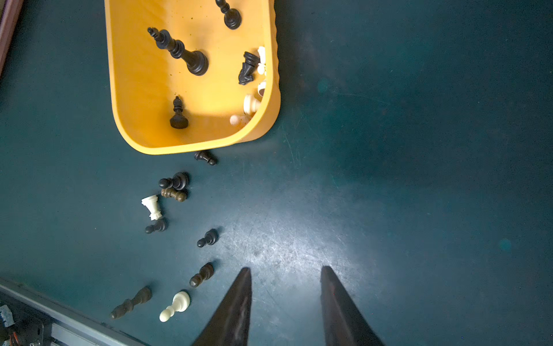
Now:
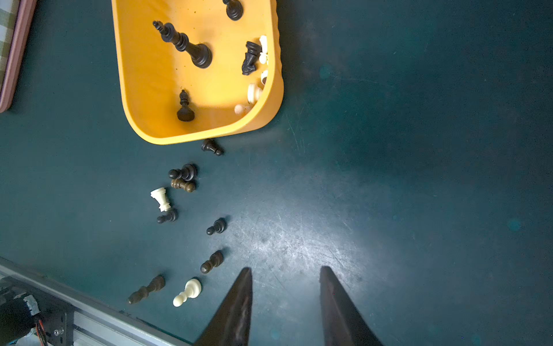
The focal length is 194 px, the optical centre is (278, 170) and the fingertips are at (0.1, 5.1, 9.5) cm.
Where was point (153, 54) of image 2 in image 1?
[147, 59]
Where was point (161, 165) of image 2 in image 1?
[151, 172]
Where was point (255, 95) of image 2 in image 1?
[251, 106]
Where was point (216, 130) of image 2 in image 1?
[211, 142]
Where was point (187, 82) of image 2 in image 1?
[182, 88]
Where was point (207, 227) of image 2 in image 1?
[198, 239]
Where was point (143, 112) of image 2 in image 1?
[134, 120]
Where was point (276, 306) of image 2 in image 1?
[267, 322]
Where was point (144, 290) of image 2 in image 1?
[129, 303]
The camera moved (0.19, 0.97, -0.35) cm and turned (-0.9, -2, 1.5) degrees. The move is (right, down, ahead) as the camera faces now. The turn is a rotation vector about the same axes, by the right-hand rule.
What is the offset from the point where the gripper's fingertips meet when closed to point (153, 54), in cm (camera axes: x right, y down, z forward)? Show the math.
In image 1: (147, 59)
Lens distortion: small
With the camera's turn undone = (147, 59) rotated by (0.9, 2, -1.5) degrees = (153, 61)
Disparity in y = 61 - 54 = 7 px, too small to triangulate
Depth by eye ≈ 22.6 cm
Right of the camera ≈ -14.6 cm
Down from the camera ≈ -12.6 cm
From the fingertips = (right, down, depth) - fingertips = (-14.6, -12.6, 22.6) - (0.1, 5.1, 9.5) = (-14.7, -17.7, 13.1) cm
Is that point where the fingertips would close? no
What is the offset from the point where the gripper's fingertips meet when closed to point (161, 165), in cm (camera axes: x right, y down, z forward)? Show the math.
In image 1: (151, 172)
Lens distortion: small
With the camera's turn undone = (151, 172) rotated by (0.9, 2, -1.5) degrees = (161, 172)
Disparity in y = 172 - 165 = 7 px, too small to triangulate
Depth by eye ≈ 27.6 cm
Right of the camera ≈ -16.8 cm
Down from the camera ≈ -0.7 cm
From the fingertips = (right, down, depth) - fingertips = (-16.8, -0.7, 27.6) - (0.1, 5.1, 9.5) = (-16.9, -5.8, 18.1) cm
Is that point where the fingertips would close? no
